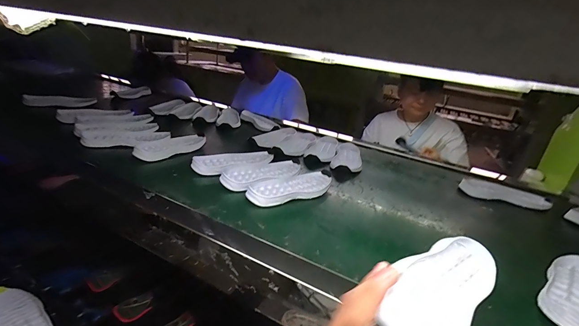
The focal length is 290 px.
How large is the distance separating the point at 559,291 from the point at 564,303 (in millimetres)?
25

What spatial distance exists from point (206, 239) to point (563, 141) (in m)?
1.063

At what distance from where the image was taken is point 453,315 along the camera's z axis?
0.258 metres

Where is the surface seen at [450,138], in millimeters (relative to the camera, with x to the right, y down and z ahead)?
(665, -102, 1195)

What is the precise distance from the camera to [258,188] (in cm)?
57.4

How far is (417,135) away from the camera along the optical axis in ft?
4.189

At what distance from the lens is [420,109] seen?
1244 millimetres

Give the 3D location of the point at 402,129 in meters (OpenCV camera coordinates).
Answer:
(0.508, -0.150, 1.304)

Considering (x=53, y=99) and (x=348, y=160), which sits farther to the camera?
(x=53, y=99)

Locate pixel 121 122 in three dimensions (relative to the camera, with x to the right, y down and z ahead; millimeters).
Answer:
(-493, -118, 847)

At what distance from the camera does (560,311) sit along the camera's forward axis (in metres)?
0.375

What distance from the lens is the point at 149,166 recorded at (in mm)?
667

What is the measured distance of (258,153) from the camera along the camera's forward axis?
74.1 cm

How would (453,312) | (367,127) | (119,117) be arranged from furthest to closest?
(367,127) → (119,117) → (453,312)

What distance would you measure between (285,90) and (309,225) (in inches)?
49.05

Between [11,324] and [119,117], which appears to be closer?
[11,324]

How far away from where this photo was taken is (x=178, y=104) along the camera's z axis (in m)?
1.098

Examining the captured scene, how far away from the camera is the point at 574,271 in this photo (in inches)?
17.53

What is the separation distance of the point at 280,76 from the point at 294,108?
0.664 ft

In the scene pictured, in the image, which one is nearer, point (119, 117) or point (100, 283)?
point (100, 283)

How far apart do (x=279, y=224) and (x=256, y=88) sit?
1.536 meters

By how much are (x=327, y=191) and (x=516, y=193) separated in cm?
49.1

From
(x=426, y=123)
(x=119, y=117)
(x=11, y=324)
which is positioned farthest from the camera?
(x=426, y=123)
